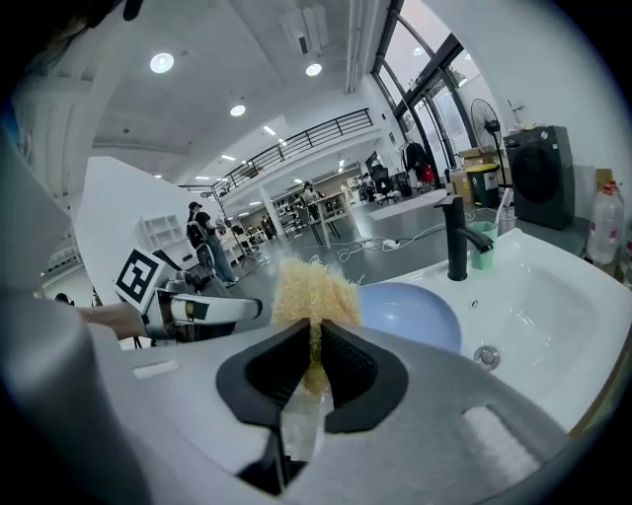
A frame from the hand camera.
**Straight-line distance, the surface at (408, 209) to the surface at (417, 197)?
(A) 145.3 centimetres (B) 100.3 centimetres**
B

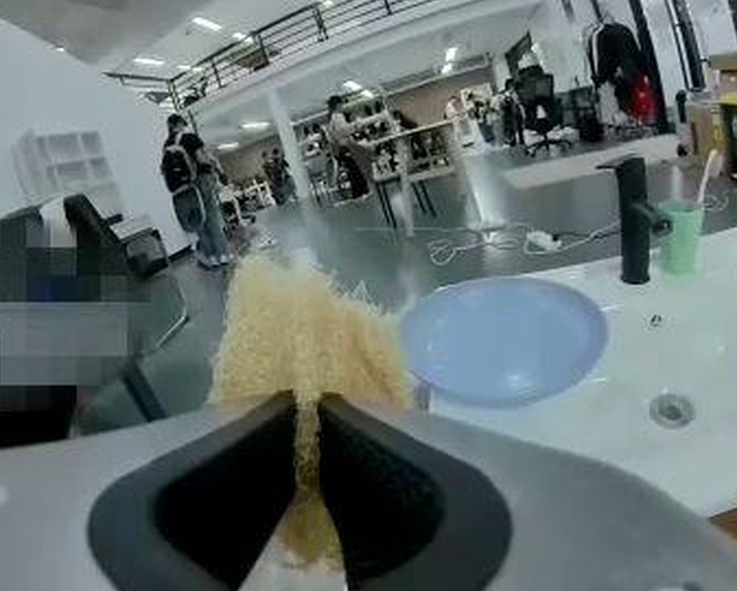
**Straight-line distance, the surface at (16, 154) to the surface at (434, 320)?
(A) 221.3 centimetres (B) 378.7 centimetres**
B

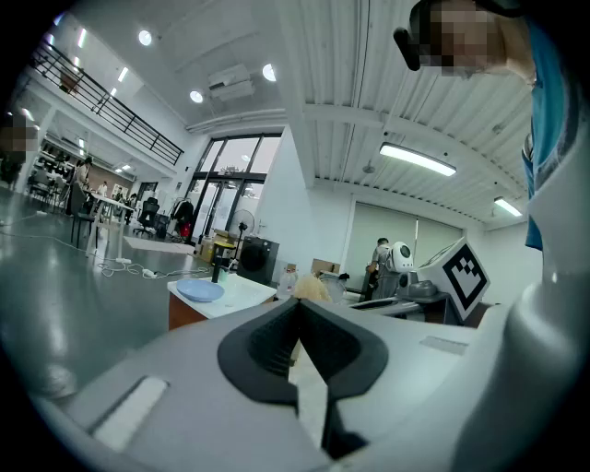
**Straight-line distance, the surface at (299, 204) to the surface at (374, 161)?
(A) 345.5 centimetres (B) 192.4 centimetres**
B

